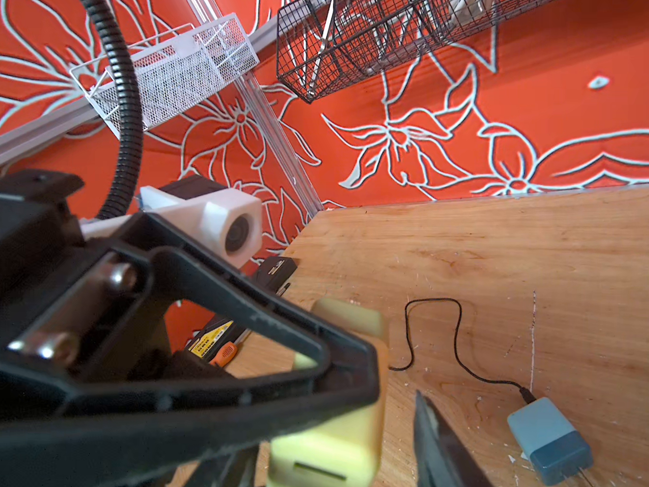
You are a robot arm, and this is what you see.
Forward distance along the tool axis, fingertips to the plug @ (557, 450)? About 9.1 centimeters along the axis.
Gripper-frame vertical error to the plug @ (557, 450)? It's 16.1 centimeters down.
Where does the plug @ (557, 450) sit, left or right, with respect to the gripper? Right!
